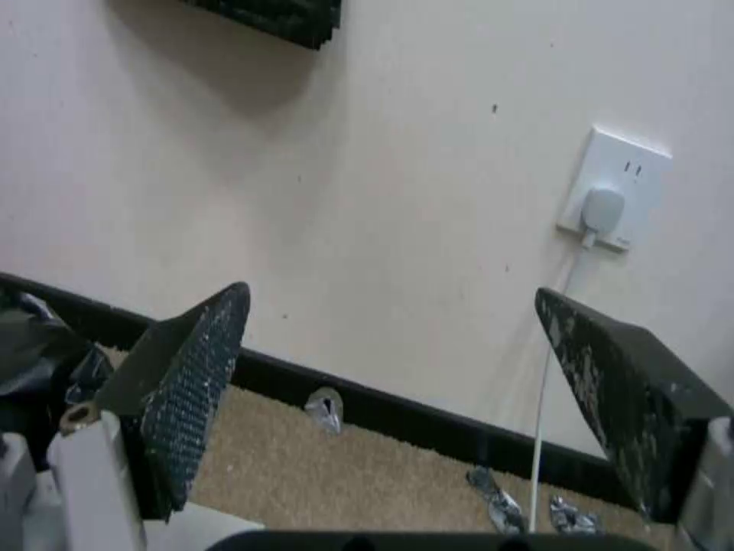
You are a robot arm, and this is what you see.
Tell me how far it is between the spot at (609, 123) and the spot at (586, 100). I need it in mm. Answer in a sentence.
The spot at (586, 100) lies at a distance from the spot at (609, 123) of about 46mm.
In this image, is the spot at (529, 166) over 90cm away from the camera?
no
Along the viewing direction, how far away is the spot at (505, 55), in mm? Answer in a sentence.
In camera coordinates, the spot at (505, 55) has a depth of 516mm.
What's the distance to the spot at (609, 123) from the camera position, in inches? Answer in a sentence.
From where the picture was taken, the spot at (609, 123) is about 21.2in away.
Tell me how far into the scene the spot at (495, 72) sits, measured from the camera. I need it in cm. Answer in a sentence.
From the viewpoint of this photo, the spot at (495, 72) is 52.5cm away.
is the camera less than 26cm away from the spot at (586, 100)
no
